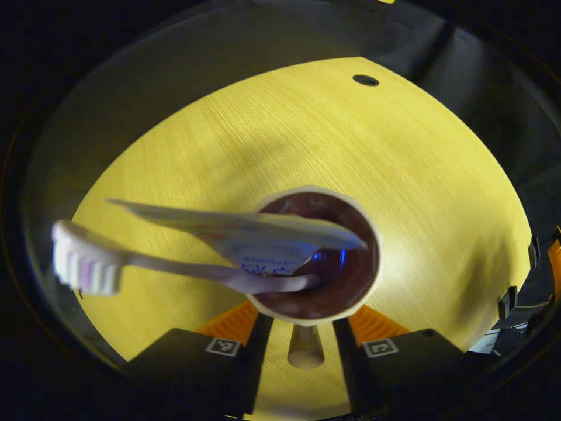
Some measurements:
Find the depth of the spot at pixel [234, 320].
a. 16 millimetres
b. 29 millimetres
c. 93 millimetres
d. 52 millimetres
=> c
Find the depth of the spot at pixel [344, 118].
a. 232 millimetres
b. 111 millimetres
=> a
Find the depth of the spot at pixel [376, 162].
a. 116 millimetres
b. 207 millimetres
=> b
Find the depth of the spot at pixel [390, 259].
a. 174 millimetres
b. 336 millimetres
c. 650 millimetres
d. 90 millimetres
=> a
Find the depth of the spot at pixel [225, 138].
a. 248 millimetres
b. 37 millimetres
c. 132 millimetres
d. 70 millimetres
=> a
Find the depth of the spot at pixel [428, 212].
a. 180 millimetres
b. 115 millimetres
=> a
